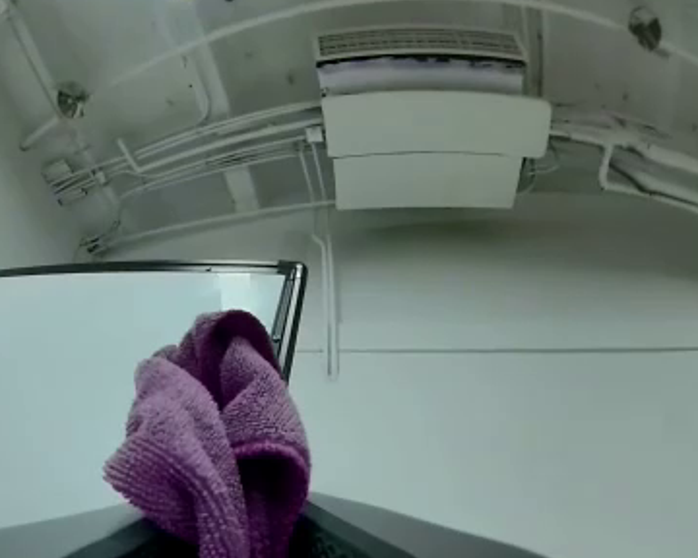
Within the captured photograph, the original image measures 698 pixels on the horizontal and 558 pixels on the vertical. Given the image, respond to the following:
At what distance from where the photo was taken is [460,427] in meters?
0.817

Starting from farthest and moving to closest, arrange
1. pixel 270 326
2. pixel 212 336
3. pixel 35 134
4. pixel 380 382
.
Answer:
pixel 35 134 → pixel 380 382 → pixel 270 326 → pixel 212 336

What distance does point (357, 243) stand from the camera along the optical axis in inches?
63.57

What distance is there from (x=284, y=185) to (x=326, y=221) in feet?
1.619

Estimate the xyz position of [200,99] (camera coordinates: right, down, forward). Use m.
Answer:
(-0.707, -1.008, 1.382)

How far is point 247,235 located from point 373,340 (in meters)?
1.057

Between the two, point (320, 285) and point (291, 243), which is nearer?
point (320, 285)

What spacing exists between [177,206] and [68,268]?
1786 millimetres

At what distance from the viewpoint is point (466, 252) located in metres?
1.499

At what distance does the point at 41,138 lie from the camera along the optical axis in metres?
1.167

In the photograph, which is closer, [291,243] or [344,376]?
[344,376]

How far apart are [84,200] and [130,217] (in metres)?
0.362

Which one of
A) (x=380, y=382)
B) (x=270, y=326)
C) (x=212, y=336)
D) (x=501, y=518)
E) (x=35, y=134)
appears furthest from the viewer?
(x=35, y=134)

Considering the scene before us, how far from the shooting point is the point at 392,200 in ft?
4.816

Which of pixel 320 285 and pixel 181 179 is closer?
pixel 320 285

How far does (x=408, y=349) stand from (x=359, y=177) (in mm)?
807

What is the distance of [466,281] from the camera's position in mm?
1326

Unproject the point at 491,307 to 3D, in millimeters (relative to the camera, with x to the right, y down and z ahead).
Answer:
(572, 94, 1202)

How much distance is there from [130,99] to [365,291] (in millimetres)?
1811

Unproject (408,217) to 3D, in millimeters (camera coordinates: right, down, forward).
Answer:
(344, -352, 1796)

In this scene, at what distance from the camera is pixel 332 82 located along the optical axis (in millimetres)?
1220

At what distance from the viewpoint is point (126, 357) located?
19.3 centimetres

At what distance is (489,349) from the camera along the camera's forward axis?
3.401 ft
